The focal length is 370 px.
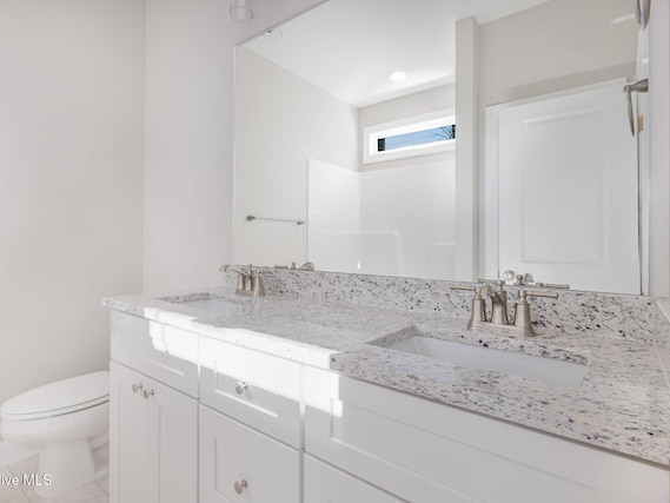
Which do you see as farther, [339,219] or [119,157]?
[119,157]

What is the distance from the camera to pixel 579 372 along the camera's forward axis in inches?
30.9

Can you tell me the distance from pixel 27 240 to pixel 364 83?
1.88 m

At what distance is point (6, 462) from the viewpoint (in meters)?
1.81

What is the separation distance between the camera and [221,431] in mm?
1015

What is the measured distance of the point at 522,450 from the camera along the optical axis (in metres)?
0.56

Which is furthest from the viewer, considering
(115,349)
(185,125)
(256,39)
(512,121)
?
(185,125)

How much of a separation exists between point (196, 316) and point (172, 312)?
0.33 feet

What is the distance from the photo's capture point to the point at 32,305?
191 centimetres

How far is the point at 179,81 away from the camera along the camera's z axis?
215 cm

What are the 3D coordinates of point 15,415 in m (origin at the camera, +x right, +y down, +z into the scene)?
(-1.33, 0.68, 1.50)

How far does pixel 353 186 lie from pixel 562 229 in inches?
27.5

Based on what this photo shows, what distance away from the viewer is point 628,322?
0.92m

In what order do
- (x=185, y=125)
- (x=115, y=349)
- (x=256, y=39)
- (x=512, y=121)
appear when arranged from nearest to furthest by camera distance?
1. (x=512, y=121)
2. (x=115, y=349)
3. (x=256, y=39)
4. (x=185, y=125)

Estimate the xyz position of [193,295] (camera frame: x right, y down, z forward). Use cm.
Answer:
(-62, 19, 160)

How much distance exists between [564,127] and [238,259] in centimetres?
141

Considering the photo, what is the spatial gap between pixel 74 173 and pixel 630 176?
249 cm

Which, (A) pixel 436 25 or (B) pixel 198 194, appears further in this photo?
(B) pixel 198 194

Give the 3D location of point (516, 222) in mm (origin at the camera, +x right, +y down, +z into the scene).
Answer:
(520, -85, 1092)

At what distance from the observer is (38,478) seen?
5.46ft

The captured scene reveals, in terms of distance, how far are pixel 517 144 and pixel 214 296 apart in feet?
4.26

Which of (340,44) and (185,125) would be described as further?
(185,125)

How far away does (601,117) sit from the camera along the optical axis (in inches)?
38.6
